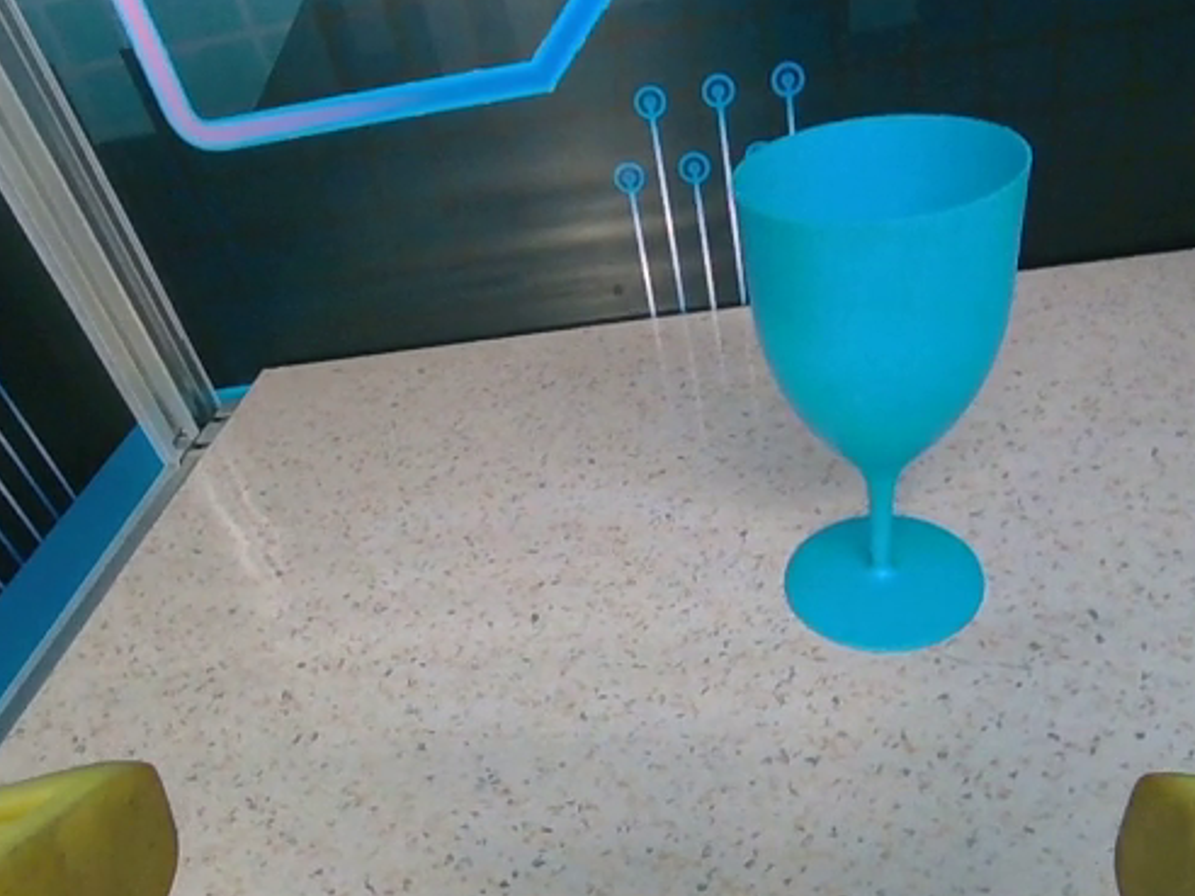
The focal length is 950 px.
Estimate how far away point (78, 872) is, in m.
0.081
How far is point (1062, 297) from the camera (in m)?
0.511
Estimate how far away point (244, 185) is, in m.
0.556
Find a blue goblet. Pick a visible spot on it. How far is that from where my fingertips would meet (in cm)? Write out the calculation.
Where the fingertips would meet: at (641, 822), depth ~ 9.3 cm
Blue goblet: at (885, 331), depth ~ 25.8 cm
Ahead = object depth - fingertip depth = 25.8 - 9.3 = 16.5 cm
Right of the fingertips ~ 6.9 cm
Down from the fingertips ~ -7.3 cm
Straight-line distance = sqrt(ahead**2 + right**2 + down**2) = sqrt(16.5**2 + 6.9**2 + (-7.3)**2) = 19.3 cm
